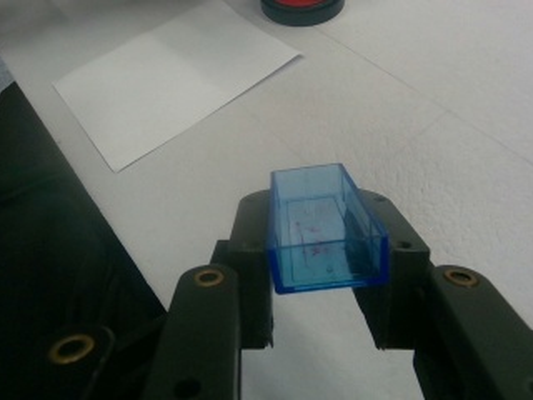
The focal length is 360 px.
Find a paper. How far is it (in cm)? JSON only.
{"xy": [149, 89], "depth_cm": 25.5}
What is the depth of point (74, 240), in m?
0.223
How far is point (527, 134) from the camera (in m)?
0.212
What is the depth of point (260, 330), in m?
0.081
